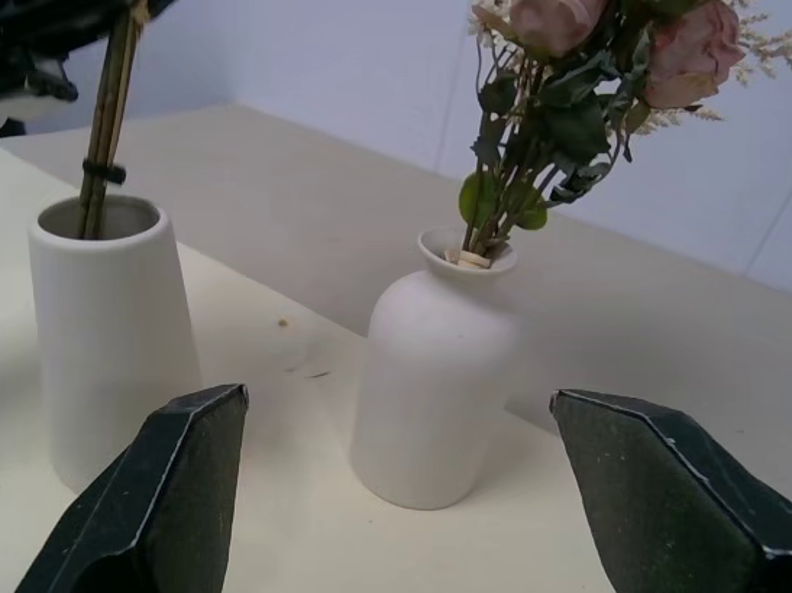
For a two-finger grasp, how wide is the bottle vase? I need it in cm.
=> 7.2 cm.
